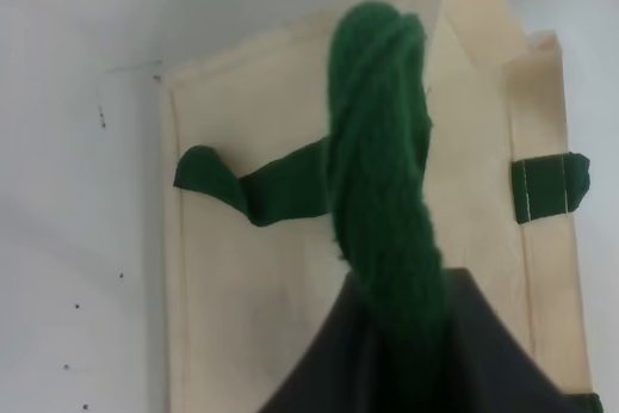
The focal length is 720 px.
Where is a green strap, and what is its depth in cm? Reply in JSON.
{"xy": [550, 184], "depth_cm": 46.3}
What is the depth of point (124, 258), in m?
0.46
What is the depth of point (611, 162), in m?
0.49
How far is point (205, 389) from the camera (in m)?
0.44
